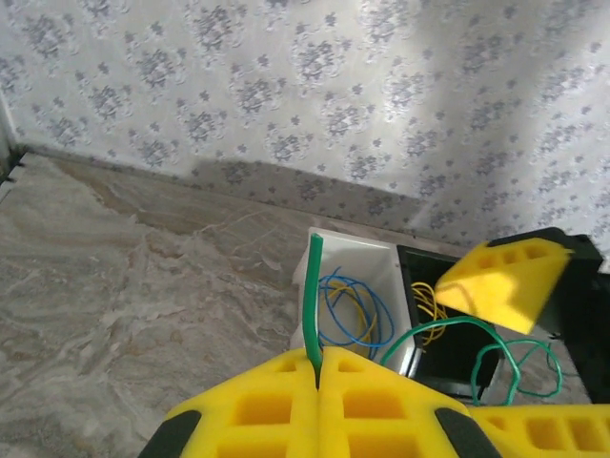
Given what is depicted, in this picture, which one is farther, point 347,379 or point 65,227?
point 65,227

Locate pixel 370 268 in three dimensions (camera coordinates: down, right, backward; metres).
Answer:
(0.053, 0.082, -0.506)

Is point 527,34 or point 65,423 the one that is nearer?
point 65,423

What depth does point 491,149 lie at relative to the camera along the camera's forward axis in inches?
20.54

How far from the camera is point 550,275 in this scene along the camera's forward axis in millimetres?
183

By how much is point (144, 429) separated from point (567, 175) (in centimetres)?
64.4

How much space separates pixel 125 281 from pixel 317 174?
11.60 inches

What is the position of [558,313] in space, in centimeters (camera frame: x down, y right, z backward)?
(4.4, 13.2, -19.7)

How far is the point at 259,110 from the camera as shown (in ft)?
1.558

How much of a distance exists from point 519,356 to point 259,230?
0.425 meters

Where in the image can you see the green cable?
(314, 286)

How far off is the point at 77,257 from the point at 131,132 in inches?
7.01

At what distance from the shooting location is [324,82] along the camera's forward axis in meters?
0.447

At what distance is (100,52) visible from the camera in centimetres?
41.7

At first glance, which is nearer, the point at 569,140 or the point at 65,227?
the point at 65,227

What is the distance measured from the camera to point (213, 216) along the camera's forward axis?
0.534 m

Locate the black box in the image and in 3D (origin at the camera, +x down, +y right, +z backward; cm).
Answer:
(448,353), at (16.8, 18.8, -50.4)

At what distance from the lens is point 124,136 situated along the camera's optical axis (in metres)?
0.504

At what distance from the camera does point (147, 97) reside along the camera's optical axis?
1.510 feet
